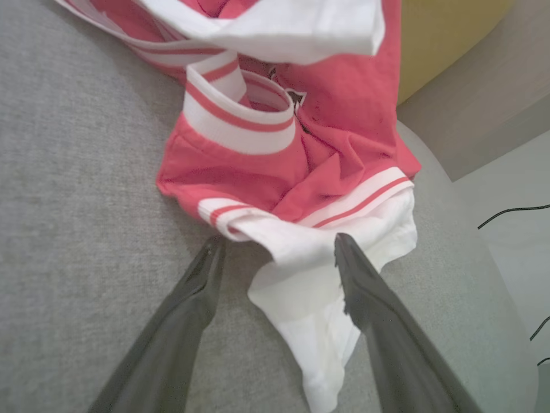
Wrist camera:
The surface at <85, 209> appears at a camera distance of 98 millimeters.
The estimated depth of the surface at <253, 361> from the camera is 111 millimeters.
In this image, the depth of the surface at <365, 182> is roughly 171 millimeters.
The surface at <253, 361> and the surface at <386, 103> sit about 161 millimeters from each other.
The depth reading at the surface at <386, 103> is 174 millimeters.
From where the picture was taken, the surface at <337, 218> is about 147 millimeters away.
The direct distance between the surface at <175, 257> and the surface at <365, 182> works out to 117 millimeters.
